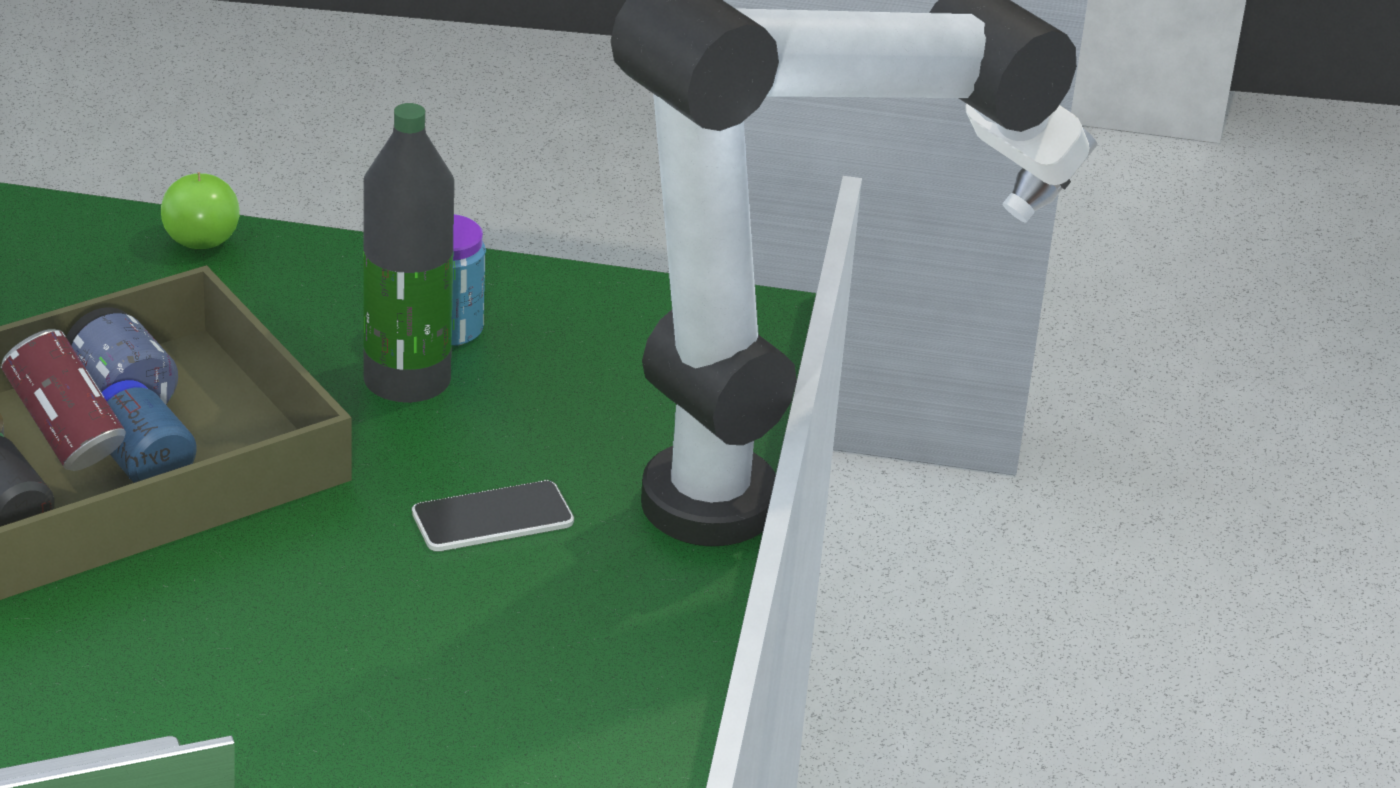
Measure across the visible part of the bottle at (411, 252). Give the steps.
Actual size ≈ 8.6 cm
Edges: (363, 252), (452, 252)
Size in pixels = 452 - 363 = 89 px
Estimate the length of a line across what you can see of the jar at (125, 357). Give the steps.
Actual size ≈ 7.1 cm
Edges: (97, 384), (150, 336)
Size in pixels = √((150 - 97)² + (384 - 336)²) = 72 px
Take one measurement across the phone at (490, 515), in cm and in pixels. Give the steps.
Actual size ≈ 14.5 cm
Edges: (419, 528), (565, 502)
Size in pixels = √((565 - 419)² + (528 - 502)²) = 148 px
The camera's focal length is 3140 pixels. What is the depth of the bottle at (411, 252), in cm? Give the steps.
Depth = focal length × actual size / size in pixels = 3140 × 8.6 / 89 = 303.4 cm
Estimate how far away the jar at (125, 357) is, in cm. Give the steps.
Depth = focal length × actual size / size in pixels = 3140 × 7.1 / 72 = 309.6 cm
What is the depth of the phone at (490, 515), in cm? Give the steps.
Depth = focal length × actual size / size in pixels = 3140 × 14.5 / 148 = 307.6 cm
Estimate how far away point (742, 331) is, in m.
2.864
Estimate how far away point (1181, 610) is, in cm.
423.8
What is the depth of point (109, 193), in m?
4.922
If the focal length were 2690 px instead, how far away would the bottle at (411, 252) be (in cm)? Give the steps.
Depth = focal length × actual size / size in pixels = 2690 × 8.6 / 89 = 259.9 cm
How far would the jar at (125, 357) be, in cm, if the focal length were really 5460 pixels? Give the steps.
Depth = focal length × actual size / size in pixels = 5460 × 7.1 / 72 = 538.4 cm
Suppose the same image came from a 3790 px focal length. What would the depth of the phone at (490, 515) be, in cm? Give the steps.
Depth = focal length × actual size / size in pixels = 3790 × 14.5 / 148 = 371.3 cm
